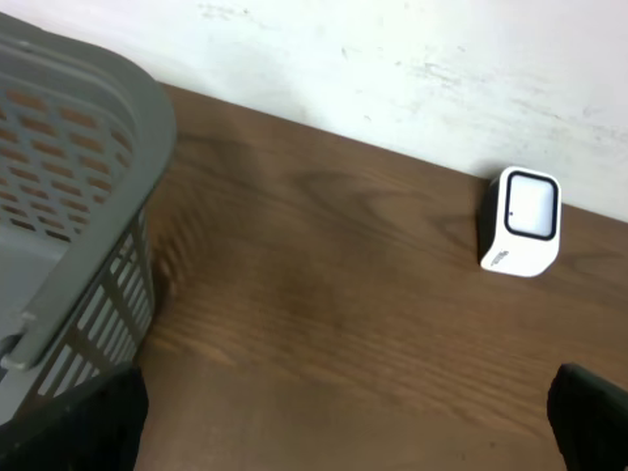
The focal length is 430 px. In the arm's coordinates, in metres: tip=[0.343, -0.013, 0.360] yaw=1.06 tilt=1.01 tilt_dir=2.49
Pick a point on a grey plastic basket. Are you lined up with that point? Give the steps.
Grey plastic basket: pixel (49, 123)
Going straight down, the gripper lands at: (252, 463)
Offset right in the image: about -0.184 m
Offset up in the image: about 0.210 m
Image right, in the arm's axes = (cos(yaw), sin(yaw)) = (cos(1.06), sin(1.06)) = (0.489, 0.872)
Image up, in the arm's axes = (-sin(yaw), cos(yaw)) = (-0.872, 0.489)
Move = offset right * image right + offset up * image up = -0.184 * (0.489, 0.872) + 0.210 * (-0.872, 0.489) = (-0.273, -0.058) m
Goal = tip + move = (0.343, -0.013) + (-0.273, -0.058) = (0.070, -0.071) m
Distance to move = sqrt((-0.273)^2 + (-0.058)^2) = 0.279 m
Lined up (within 0.02 m)? 0.279 >= 0.02, so no
